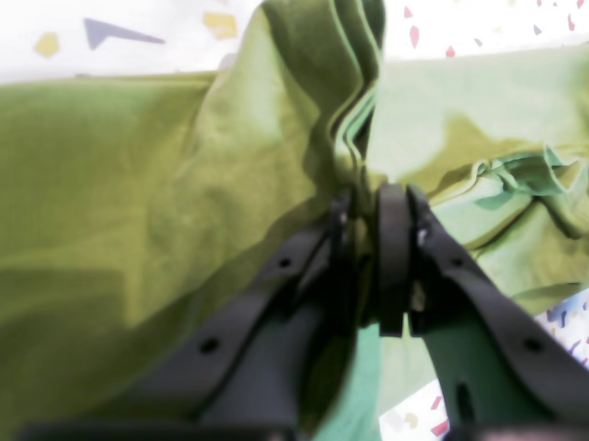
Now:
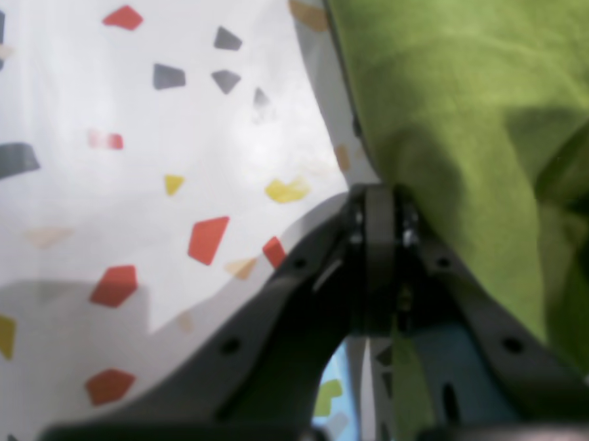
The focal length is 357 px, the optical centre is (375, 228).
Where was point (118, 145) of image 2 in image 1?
out of view
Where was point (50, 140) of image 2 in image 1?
out of view
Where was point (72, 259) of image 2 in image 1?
out of view
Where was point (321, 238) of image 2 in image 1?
on the gripper
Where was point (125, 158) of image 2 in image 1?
out of view
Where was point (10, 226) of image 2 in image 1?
out of view
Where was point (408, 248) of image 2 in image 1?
on the gripper
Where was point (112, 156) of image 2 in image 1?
out of view
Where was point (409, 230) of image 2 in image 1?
on the gripper
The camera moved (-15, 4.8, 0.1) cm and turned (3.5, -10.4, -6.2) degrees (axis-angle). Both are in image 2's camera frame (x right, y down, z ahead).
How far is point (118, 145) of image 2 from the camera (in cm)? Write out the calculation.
Same point in image 1: out of view, so can't triangulate
Estimated depth ≈ 8.7 cm
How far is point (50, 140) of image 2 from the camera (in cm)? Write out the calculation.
Same point in image 1: out of view, so can't triangulate
Estimated depth ≈ 8.2 cm
